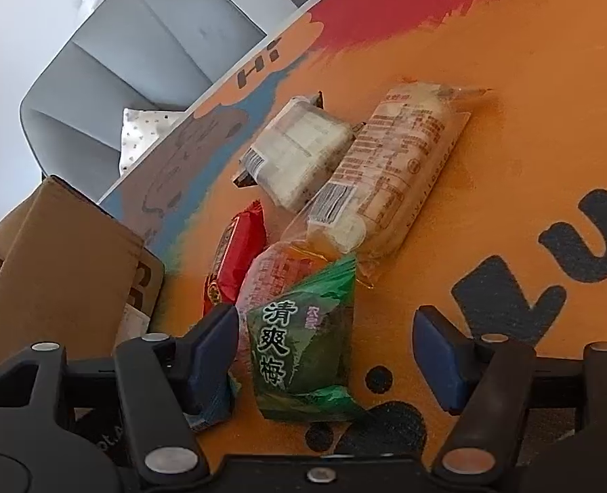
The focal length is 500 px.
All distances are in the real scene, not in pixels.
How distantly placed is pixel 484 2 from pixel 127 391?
0.884 ft

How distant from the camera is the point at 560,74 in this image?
0.18 m

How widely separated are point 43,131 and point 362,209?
2.691ft

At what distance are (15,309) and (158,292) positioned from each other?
10.3 cm

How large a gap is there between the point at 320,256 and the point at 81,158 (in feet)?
2.50

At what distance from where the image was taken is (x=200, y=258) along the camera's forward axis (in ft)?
1.01

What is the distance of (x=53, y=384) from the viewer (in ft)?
0.26

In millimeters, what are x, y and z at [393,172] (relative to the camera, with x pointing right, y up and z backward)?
(34, 28, -189)

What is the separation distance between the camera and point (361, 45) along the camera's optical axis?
320mm

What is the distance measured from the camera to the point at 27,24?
164.1 cm

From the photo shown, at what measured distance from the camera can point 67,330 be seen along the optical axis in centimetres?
24.2

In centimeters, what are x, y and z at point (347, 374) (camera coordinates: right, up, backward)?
(1.5, -4.6, -17.6)

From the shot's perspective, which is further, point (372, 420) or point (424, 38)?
point (424, 38)

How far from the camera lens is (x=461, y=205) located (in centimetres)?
18.7

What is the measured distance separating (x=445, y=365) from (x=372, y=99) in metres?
0.20

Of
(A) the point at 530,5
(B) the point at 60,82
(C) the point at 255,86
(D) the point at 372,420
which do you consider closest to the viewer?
(D) the point at 372,420

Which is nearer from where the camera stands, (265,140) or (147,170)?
(265,140)

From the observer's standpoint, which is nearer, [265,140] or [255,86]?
[265,140]

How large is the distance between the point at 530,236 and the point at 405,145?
62mm

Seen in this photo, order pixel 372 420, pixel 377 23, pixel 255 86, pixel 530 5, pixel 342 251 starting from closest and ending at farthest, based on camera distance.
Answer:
pixel 372 420 → pixel 342 251 → pixel 530 5 → pixel 377 23 → pixel 255 86

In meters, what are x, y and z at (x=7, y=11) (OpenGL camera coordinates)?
(-1.183, 0.889, -1.585)

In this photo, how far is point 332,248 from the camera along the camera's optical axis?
19.2 centimetres

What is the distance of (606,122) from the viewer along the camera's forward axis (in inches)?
6.11
